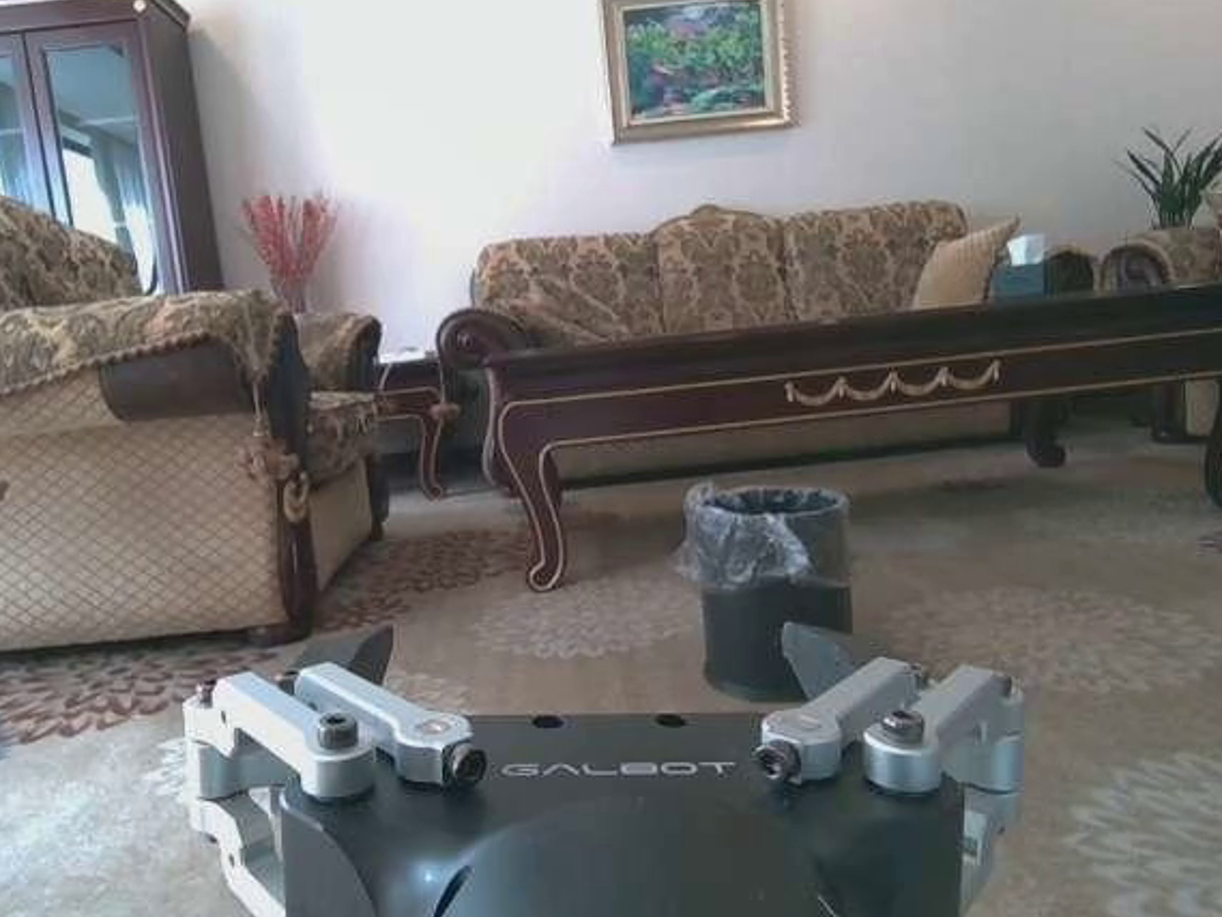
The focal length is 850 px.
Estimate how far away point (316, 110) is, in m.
3.656
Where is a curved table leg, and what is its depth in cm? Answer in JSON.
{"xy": [1042, 415], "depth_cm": 243.0}
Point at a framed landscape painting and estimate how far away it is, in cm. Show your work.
Pixel: (694, 48)
Endpoints: (609, 65), (786, 49)
Span in the image = sqrt((786 - 609)^2 + (65 - 49)^2) = 178 px
Actual span ≈ 76.9 cm
Depth = focal length * actual span / span in the image = 850 * 76.9 / 178 = 367.2 cm
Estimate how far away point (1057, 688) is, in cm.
110.9
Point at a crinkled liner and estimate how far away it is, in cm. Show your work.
Pixel: (750, 533)
Endpoints: (686, 536), (845, 536)
Span in the image = 845 - 686 = 159 px
Actual span ≈ 21.4 cm
Depth = focal length * actual span / span in the image = 850 * 21.4 / 159 = 114.4 cm
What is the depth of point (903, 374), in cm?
175.3
